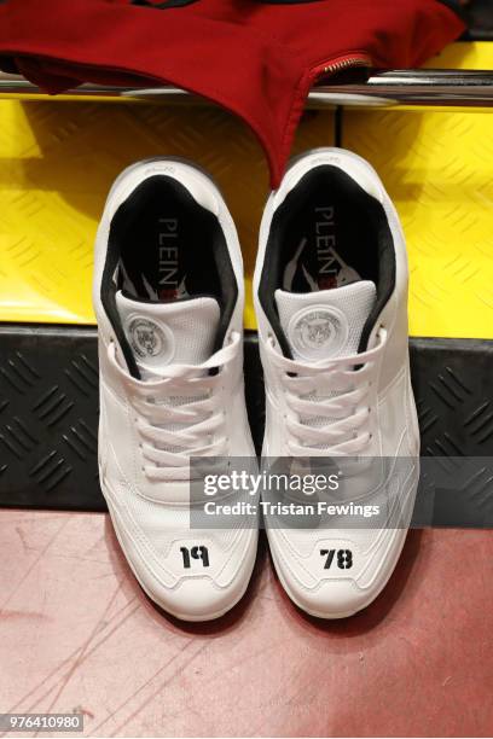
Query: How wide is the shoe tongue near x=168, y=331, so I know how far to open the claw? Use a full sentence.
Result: A grasp on the shoe tongue near x=168, y=331 requires a jaw opening of about 0.058 metres.
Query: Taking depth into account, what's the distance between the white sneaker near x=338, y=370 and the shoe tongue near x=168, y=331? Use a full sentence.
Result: Going straight from the white sneaker near x=338, y=370 to the shoe tongue near x=168, y=331 covers 0.109 metres.
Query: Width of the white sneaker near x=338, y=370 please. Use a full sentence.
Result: The breadth of the white sneaker near x=338, y=370 is about 0.090 metres.
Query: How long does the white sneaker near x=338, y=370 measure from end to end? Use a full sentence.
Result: The length of the white sneaker near x=338, y=370 is about 0.295 metres.
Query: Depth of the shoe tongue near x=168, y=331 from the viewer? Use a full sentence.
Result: The z-distance from the camera to the shoe tongue near x=168, y=331 is 0.722 metres.
